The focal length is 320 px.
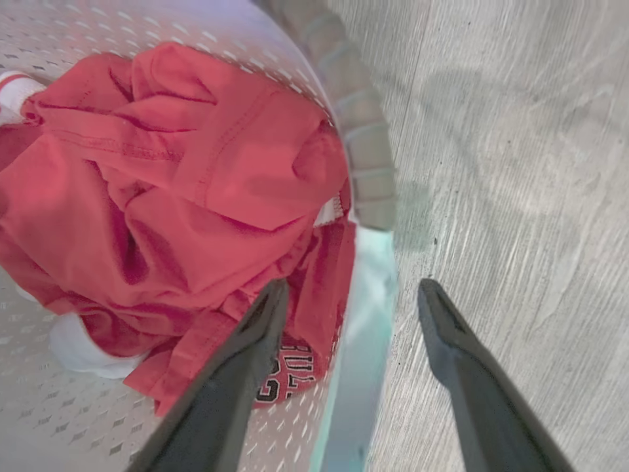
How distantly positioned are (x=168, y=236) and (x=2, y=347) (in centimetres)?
13.6

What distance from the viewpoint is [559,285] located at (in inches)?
7.93

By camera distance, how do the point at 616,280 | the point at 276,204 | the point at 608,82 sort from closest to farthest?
1. the point at 276,204
2. the point at 608,82
3. the point at 616,280

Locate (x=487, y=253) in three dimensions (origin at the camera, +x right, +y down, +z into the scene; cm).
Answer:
(11.7, 1.2, 20.8)

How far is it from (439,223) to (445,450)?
0.184 metres

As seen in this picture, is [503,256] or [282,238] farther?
[503,256]

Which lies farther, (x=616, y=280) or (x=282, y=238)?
(x=616, y=280)

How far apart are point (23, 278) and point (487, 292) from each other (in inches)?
11.22

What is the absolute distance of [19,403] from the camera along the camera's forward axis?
17.5 cm

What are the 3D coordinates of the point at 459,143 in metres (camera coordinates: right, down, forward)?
(0.093, -0.060, 0.198)

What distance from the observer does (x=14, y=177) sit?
7.30 inches

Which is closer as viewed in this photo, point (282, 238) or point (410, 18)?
point (282, 238)

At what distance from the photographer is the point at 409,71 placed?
0.641 feet

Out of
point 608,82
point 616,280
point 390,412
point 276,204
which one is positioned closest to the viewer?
point 276,204

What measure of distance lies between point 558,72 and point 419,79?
8.2 cm

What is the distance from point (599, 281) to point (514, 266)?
5.7cm

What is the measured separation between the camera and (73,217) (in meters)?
0.176

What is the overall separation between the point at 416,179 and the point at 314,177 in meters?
0.096

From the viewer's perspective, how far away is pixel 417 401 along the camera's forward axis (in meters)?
0.242

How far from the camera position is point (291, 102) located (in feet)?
0.426

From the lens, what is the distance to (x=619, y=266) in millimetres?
189

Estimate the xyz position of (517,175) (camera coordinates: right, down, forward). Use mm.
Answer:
(130, -39, 194)

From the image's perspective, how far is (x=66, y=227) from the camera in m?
0.179
